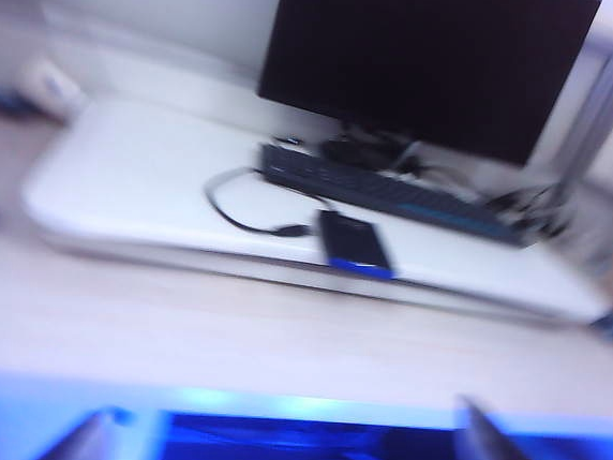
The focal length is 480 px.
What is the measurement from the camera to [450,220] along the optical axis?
2.369ft

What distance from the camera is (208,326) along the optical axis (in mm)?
450

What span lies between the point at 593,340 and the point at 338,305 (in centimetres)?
40.9

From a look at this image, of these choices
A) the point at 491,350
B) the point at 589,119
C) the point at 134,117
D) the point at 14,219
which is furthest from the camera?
the point at 589,119

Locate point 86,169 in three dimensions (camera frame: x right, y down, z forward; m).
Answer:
(-0.230, -0.063, 0.523)

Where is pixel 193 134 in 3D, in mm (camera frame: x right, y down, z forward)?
(-174, -148, 758)

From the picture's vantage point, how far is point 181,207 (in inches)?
20.35

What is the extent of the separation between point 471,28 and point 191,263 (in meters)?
0.612

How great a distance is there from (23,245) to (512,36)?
30.81 inches

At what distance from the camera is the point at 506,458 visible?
7.6 cm

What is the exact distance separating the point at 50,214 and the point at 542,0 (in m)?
0.801

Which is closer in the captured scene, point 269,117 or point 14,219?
point 14,219

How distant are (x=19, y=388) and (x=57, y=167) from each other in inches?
9.59

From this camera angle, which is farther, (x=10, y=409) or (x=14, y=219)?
(x=14, y=219)

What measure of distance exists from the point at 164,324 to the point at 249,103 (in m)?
0.548

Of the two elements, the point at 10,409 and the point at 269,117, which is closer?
the point at 10,409

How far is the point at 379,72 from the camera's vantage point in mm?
807

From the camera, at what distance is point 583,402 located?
53.7 centimetres

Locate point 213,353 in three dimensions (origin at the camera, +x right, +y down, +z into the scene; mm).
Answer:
(-78, 104, 420)

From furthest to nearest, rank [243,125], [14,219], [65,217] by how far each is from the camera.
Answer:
1. [243,125]
2. [14,219]
3. [65,217]

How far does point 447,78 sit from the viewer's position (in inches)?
32.60

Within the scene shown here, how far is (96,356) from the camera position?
14.83 inches

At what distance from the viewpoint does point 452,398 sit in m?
0.472
